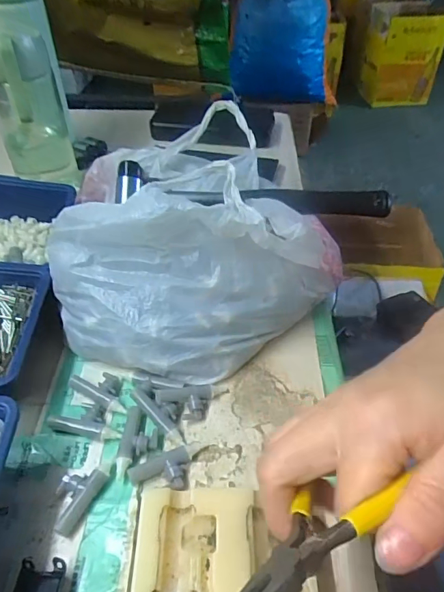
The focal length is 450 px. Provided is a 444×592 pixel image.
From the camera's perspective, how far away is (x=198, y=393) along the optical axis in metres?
0.309

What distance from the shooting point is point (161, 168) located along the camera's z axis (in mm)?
411

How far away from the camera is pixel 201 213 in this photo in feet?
0.928

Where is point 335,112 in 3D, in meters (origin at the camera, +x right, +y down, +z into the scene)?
(0.509, -0.821, 2.026)

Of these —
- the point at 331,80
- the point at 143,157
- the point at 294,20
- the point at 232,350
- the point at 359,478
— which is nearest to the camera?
the point at 359,478

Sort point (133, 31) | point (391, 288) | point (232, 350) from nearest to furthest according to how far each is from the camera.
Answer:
point (232, 350), point (133, 31), point (391, 288)

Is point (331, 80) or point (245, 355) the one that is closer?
point (245, 355)

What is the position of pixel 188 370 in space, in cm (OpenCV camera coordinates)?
(-2.4, 5.2, 31.7)

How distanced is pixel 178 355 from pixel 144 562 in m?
0.127

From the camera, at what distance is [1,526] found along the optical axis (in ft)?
0.833

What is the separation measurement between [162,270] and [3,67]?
0.787ft

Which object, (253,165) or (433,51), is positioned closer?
(253,165)

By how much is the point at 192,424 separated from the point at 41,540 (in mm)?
107

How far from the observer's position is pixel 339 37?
6.443 feet

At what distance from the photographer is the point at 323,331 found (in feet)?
1.183

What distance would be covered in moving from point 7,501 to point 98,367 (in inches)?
4.01

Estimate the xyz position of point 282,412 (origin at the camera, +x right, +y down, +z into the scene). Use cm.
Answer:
(4.1, 7.9, 30.9)

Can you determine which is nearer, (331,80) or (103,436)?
(103,436)

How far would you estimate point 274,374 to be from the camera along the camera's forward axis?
33.2 cm

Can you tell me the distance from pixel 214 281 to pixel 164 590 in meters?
0.179

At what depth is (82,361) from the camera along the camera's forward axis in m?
0.335

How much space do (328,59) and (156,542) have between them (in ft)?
6.829

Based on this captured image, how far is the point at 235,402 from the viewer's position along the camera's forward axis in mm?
315
